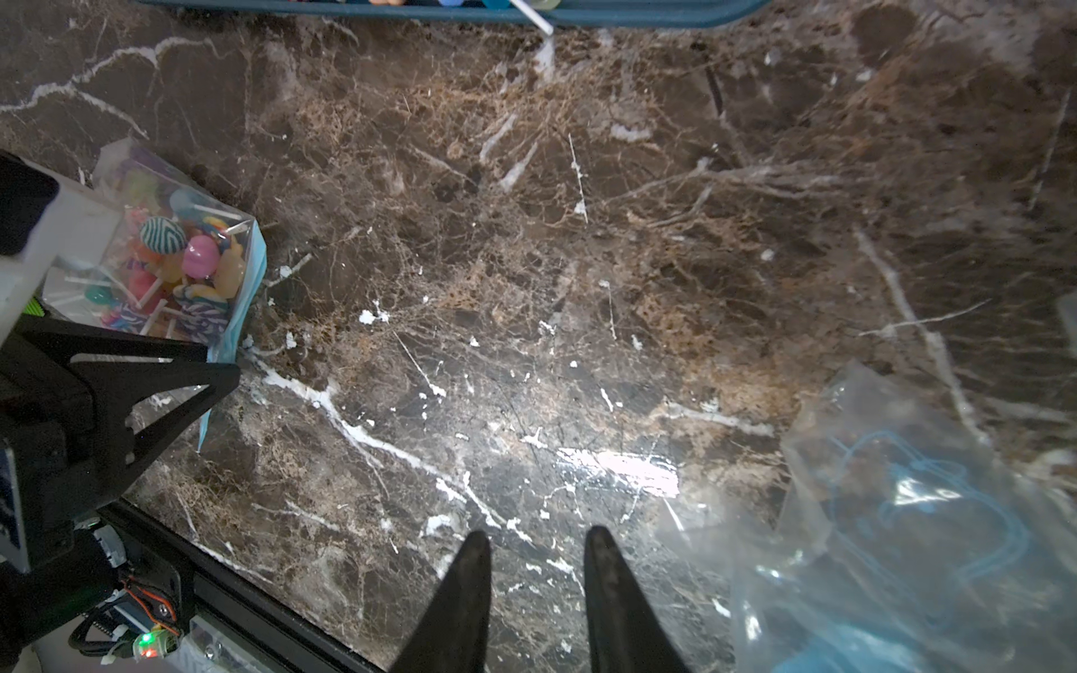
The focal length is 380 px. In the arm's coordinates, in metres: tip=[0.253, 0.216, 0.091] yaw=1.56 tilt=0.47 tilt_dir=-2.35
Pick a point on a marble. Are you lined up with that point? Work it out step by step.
Marble: at (596, 236)
Where the gripper would land: (601, 428)
Error right in the picture ~ -0.004 m
Error up in the picture ~ 0.079 m
Picture right, in the arm's axes = (cos(yaw), sin(yaw)) = (cos(1.56), sin(1.56)) = (0.011, 1.000)
Picture up, in the arm's axes = (-sin(yaw), cos(yaw)) = (-1.000, 0.011)
Move = error right * picture right + error up * picture up = -0.004 * (0.011, 1.000) + 0.079 * (-1.000, 0.011) = (-0.079, -0.003) m
Target = tip + move = (0.253, 0.216) + (-0.079, -0.003) = (0.174, 0.213) m
Distance to move = sqrt((-0.079)**2 + (-0.003)**2) = 0.079 m
Lined up (within 0.02 m)? 0.079 >= 0.02, so no
